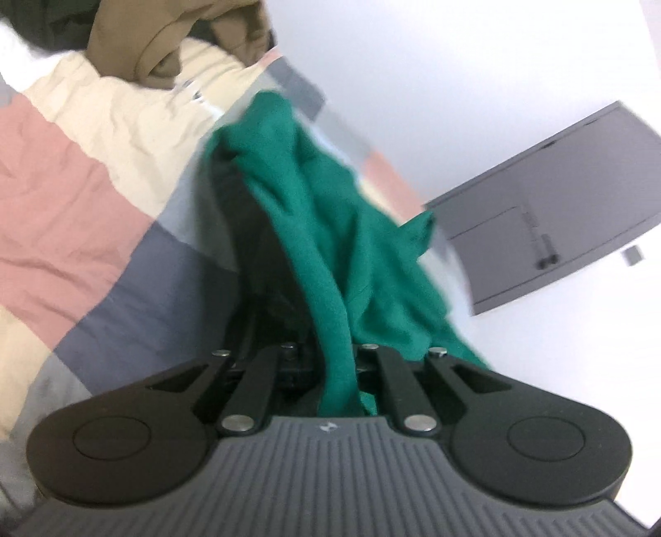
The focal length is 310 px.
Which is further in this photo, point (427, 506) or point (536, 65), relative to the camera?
point (536, 65)

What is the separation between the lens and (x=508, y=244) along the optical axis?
1475 mm

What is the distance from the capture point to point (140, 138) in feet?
0.949

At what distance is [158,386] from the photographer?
0.072 metres

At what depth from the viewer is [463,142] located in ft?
5.612

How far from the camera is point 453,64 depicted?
1.342 meters

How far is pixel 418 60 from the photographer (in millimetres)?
1358

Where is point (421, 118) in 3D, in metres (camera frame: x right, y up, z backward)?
(0.528, 0.842, -1.628)

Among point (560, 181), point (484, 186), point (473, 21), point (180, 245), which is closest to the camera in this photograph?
point (180, 245)

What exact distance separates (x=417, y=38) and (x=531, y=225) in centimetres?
117.8

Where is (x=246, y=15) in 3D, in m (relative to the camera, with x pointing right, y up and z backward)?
(-0.159, 0.454, -0.418)

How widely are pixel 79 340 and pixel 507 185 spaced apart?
2057 millimetres

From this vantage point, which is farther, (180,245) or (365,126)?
(365,126)

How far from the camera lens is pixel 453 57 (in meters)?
1.313

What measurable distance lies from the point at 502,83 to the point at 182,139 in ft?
5.901

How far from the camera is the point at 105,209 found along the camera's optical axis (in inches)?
9.18

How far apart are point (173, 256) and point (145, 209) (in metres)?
0.059

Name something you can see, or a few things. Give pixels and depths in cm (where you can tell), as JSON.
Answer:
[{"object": "grey cabinet", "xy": [557, 206], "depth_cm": 134.0}, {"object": "brown garment", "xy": [165, 36], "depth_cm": 28.3}, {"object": "large green garment", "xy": [330, 231]}]
